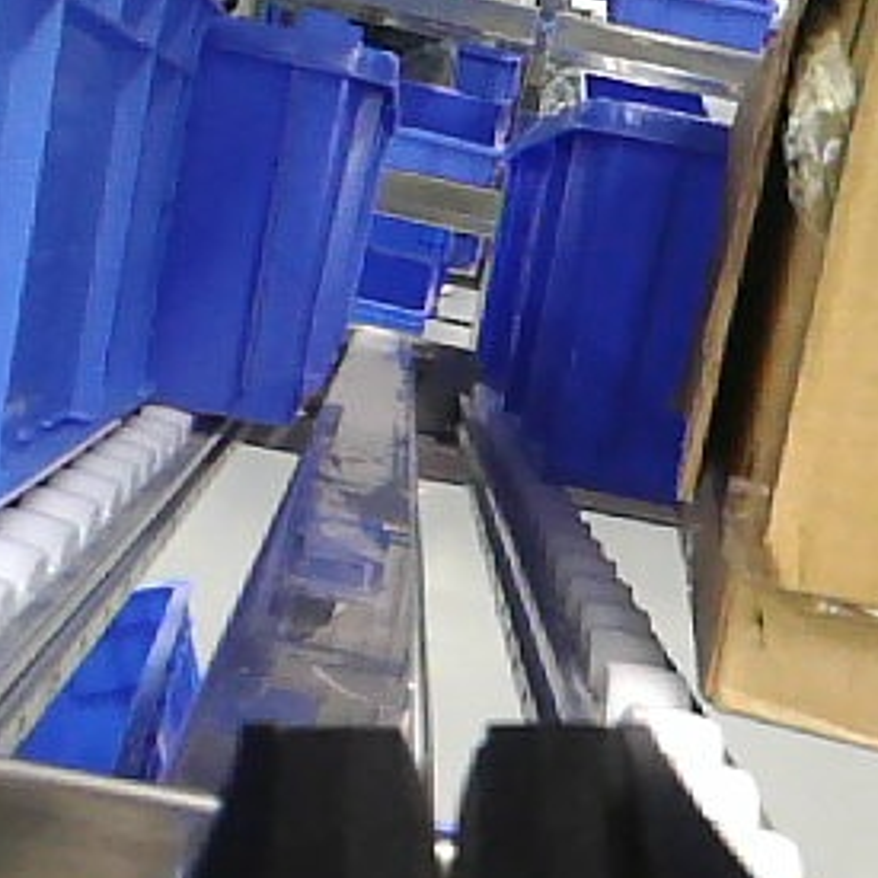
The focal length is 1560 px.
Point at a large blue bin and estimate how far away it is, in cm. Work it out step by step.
Pixel: (611, 221)
Endpoints: (568, 483), (629, 108)
Apparent size = √((629 − 568)² + (483 − 108)²) = 380 px
True size ≈ 17.3 cm
Depth = focal length × true size ÷ apparent size = 1560 × 17.3 ÷ 380 = 71.0 cm
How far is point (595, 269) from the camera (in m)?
0.71
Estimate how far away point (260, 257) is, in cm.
68.5
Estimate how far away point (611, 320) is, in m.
0.71
